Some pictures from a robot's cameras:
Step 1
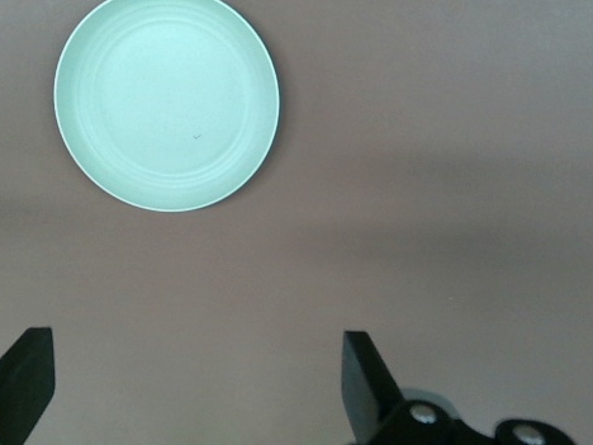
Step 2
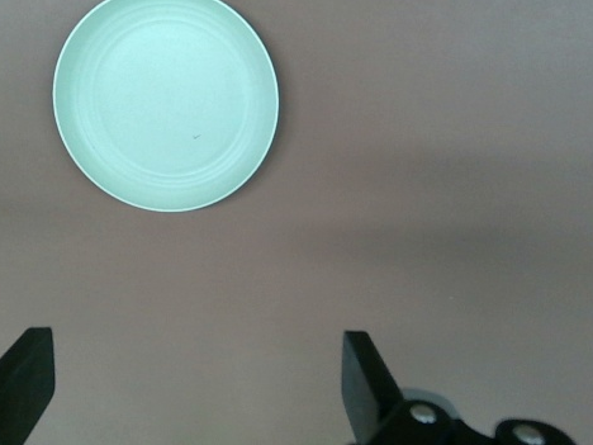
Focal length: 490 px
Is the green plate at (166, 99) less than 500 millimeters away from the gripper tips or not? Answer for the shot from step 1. Yep.
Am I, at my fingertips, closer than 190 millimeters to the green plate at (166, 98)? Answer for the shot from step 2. Nope.
